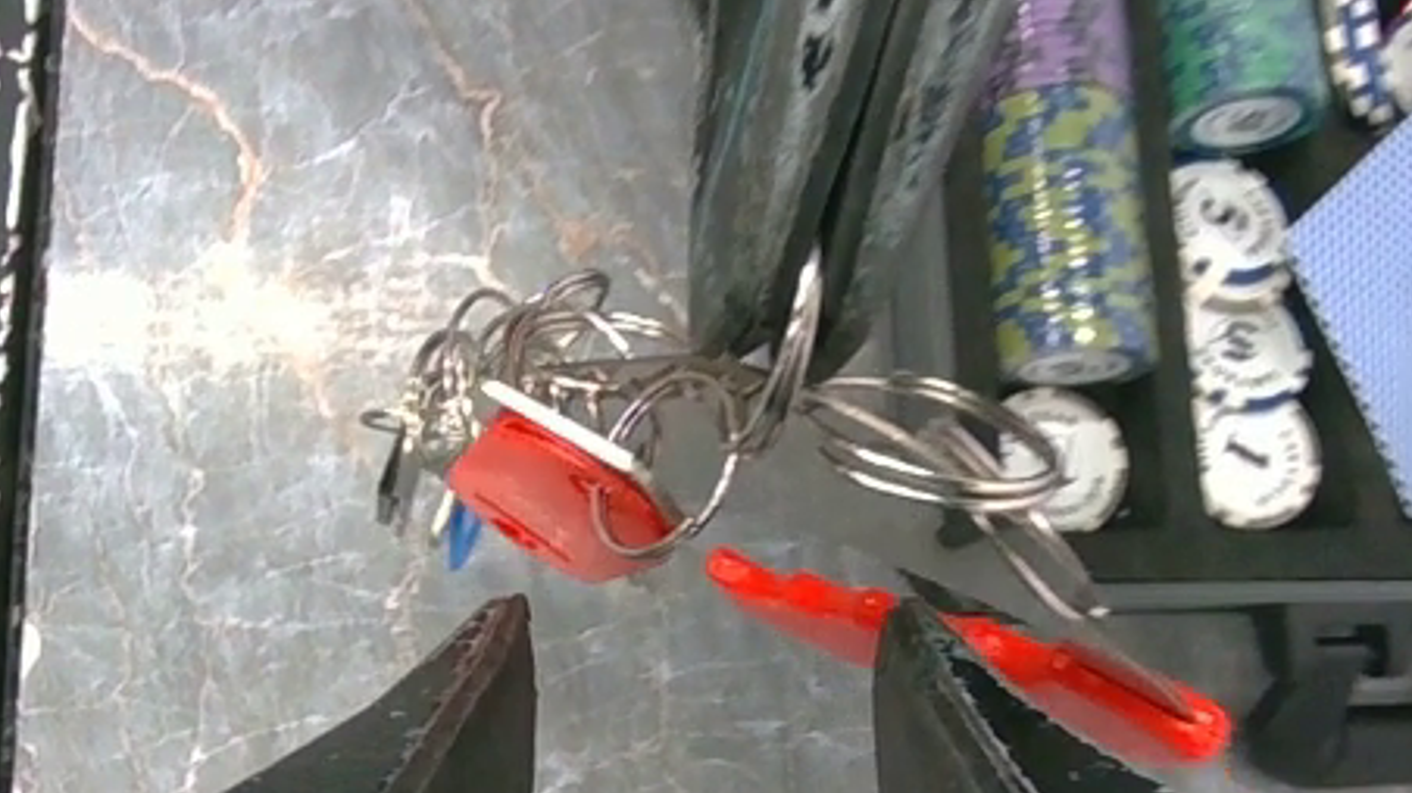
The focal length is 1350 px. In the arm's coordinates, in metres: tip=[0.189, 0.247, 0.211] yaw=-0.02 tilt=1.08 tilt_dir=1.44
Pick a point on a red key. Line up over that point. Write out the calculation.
Red key: at (1179, 741)
Where the gripper would land: (555, 681)
Gap right in the picture ≈ 0.056 m
Gap up in the picture ≈ -0.013 m
Picture right, in the arm's axes = (cos(yaw), sin(yaw)) = (cos(-0.02), sin(-0.02)) = (1.000, -0.020)
Picture up, in the arm's axes = (-sin(yaw), cos(yaw)) = (0.020, 1.000)
Move = gap right × picture right + gap up × picture up = 0.056 × (1.000, -0.020) + (-0.013) × (0.020, 1.000) = (0.056, -0.014) m
Goal = tip + move = (0.189, 0.247) + (0.056, -0.014) = (0.245, 0.233) m
Length of the move = √(0.056² + (-0.014)²) = 0.058 m
Already lined up (within 0.02 m)? 0.058 ≥ 0.02, so no
